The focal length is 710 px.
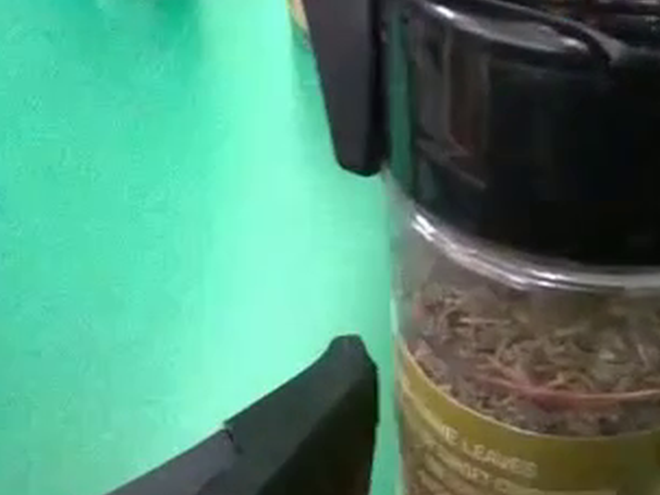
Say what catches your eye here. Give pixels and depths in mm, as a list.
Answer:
- herb jar [558,319]: 63 mm

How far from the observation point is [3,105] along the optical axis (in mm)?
384

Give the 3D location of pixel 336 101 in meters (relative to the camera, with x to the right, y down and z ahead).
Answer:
(0.001, -0.016, 0.078)

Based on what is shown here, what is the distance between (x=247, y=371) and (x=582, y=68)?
0.268 meters

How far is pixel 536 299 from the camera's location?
0.063m

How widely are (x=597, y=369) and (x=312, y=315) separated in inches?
9.99

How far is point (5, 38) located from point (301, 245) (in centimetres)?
20.4

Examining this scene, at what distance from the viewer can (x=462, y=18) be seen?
5.5cm

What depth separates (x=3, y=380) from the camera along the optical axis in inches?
12.17

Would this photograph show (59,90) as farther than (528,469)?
Yes

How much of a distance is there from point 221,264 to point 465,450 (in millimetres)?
261

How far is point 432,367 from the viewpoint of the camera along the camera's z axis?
77 mm

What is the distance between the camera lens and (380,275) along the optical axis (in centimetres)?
32.5

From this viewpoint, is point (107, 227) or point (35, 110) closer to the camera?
point (107, 227)

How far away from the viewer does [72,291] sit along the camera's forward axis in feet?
1.079

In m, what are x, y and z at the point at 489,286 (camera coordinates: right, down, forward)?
(0.015, 0.004, 0.065)

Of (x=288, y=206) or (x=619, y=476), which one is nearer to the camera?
(x=619, y=476)

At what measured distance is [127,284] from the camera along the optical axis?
1.079 feet
